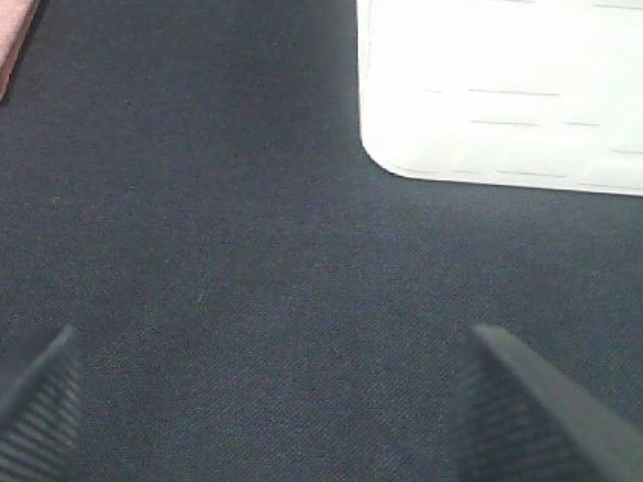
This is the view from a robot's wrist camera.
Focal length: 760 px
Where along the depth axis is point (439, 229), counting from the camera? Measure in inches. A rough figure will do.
18

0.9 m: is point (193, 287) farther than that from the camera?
No.

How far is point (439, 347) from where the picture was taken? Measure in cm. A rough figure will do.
40

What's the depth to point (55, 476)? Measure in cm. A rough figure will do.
11

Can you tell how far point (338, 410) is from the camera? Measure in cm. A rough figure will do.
38

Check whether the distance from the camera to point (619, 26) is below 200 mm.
No.

